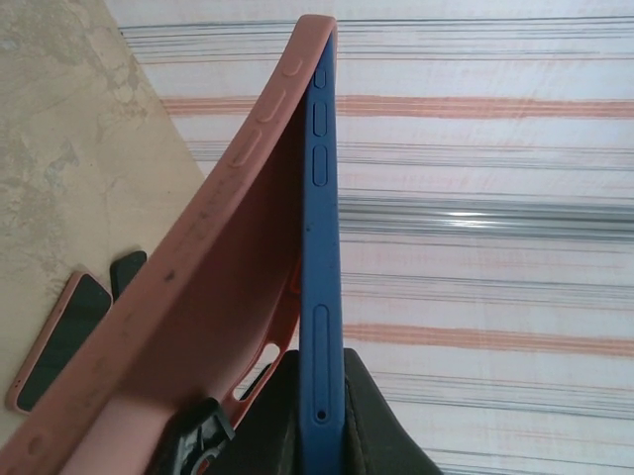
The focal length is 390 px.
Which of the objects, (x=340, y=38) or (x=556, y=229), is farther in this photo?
(x=556, y=229)

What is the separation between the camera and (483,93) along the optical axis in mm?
546

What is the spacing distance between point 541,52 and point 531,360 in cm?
52.8

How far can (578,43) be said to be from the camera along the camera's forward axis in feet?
1.530

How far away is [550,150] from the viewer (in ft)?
2.098

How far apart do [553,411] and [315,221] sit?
0.786m

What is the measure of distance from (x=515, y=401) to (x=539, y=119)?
483 millimetres

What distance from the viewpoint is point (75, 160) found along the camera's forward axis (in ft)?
1.409

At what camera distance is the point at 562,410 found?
67.0cm

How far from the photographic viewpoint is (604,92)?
1.729 ft

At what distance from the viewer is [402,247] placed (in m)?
0.820

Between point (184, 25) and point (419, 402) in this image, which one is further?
point (419, 402)

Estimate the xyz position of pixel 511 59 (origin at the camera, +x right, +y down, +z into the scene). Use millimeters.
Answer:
(257, -227, 495)

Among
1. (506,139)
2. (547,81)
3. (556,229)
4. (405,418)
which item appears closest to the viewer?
(547,81)

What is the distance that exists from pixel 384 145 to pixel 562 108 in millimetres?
266

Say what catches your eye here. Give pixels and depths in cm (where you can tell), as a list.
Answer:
- phone case (228,287)
- table (59,148): 40.6 cm

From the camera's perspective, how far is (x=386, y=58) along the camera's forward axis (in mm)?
511

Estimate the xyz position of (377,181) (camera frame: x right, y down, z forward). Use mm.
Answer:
(128, -105, 761)
